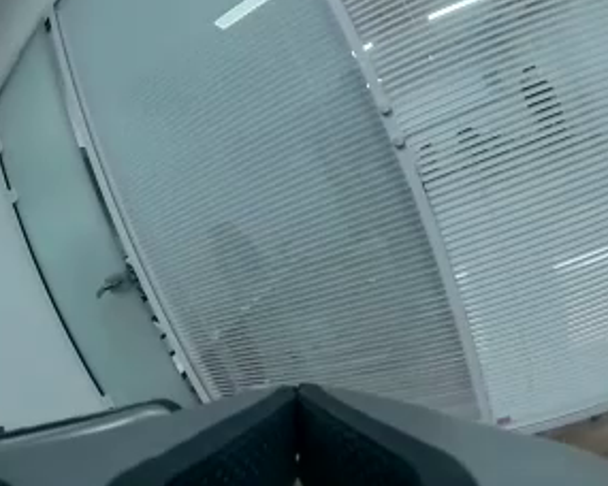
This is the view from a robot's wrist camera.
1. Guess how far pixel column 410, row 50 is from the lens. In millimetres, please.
~801 mm
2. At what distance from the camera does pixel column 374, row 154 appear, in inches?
~36.4 in
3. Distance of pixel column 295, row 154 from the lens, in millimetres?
~995 mm
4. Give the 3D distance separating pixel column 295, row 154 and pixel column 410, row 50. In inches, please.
~18.2 in
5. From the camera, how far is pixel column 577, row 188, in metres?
~0.755 m
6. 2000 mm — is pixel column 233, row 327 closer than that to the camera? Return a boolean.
True
